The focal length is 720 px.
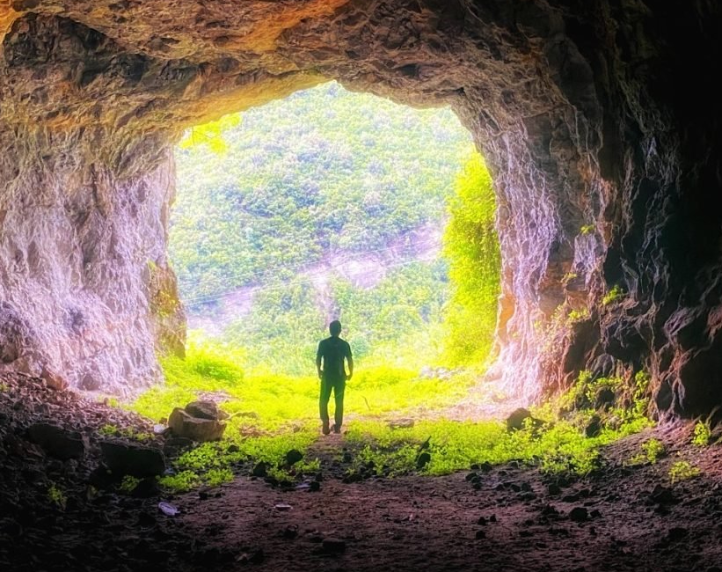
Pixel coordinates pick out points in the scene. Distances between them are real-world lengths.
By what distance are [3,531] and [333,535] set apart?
6.92 feet

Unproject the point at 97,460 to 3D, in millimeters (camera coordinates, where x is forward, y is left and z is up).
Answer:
(6589, 2446, -1618)

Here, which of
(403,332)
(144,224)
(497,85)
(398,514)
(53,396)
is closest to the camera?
(398,514)

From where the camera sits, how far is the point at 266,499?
19.7 ft

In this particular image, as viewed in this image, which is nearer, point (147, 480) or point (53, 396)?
point (147, 480)

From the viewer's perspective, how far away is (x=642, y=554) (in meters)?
4.33

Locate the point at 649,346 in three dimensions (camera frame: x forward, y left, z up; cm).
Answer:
(810, -320, -67)

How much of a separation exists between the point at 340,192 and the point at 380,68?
33850mm

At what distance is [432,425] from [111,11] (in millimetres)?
6780

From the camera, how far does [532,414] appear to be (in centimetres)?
992

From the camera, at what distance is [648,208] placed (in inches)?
328

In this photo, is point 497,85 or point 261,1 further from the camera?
point 497,85

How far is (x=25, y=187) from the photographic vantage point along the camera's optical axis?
34.8 ft

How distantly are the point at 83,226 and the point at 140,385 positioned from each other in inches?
125

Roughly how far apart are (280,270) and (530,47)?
33.3m

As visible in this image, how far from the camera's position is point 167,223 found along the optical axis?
18297mm

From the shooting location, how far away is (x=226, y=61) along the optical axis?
455 inches

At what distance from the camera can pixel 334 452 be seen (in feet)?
27.9

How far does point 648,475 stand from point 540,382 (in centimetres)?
528

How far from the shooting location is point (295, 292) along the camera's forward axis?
40.9 metres

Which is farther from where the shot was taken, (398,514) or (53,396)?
(53,396)

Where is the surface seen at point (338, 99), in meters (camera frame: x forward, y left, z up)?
(51.82, 1.65, 13.36)

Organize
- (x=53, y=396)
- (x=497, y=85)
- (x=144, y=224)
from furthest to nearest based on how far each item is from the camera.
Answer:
1. (x=144, y=224)
2. (x=497, y=85)
3. (x=53, y=396)
